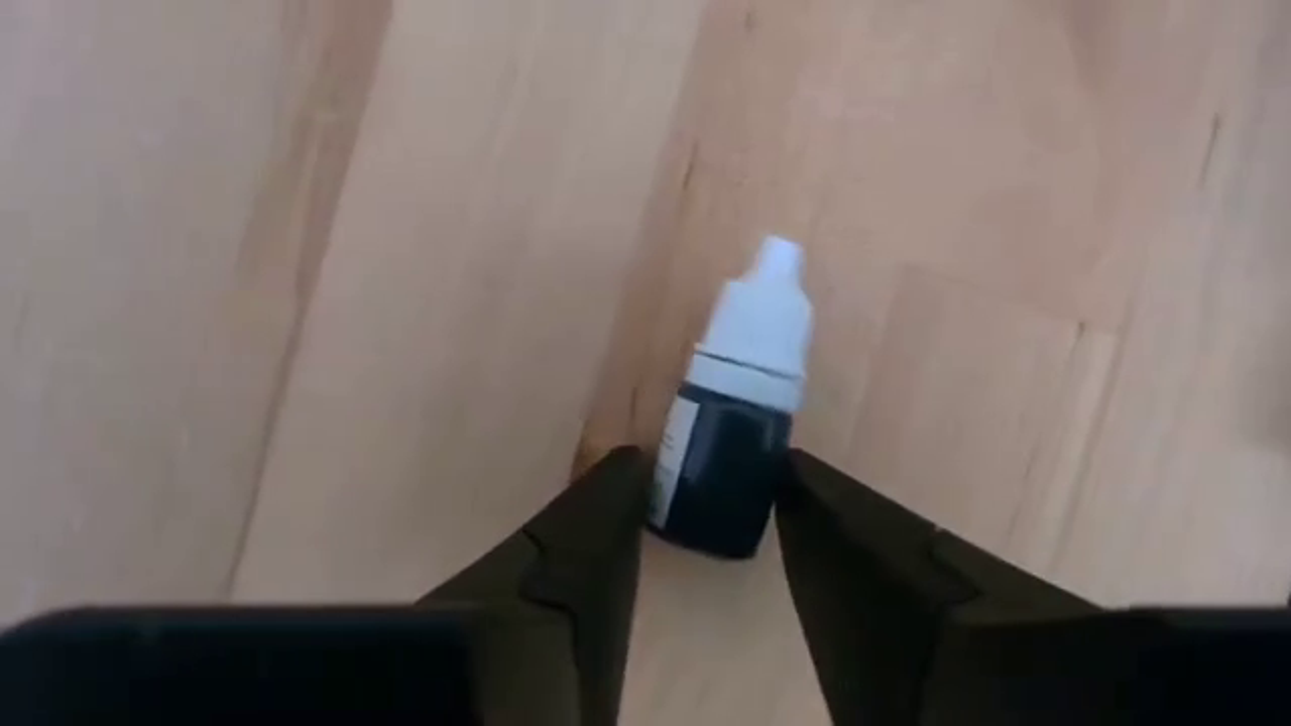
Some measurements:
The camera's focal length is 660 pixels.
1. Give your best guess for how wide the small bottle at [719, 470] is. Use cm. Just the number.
1.7
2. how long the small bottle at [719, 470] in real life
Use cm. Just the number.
4.8
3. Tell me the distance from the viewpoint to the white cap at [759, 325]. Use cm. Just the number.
9.4
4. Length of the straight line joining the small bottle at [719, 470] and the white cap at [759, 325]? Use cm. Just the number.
2.1
